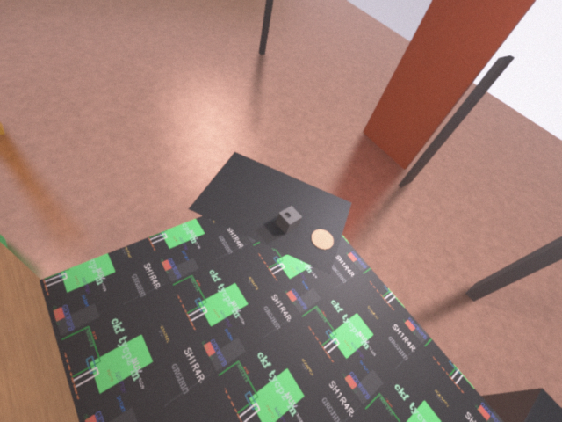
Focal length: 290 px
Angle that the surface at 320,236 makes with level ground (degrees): 0 deg
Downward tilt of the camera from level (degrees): 51 deg
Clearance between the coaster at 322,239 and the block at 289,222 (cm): 6.3 cm
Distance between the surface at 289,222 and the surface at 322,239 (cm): 16.2 cm
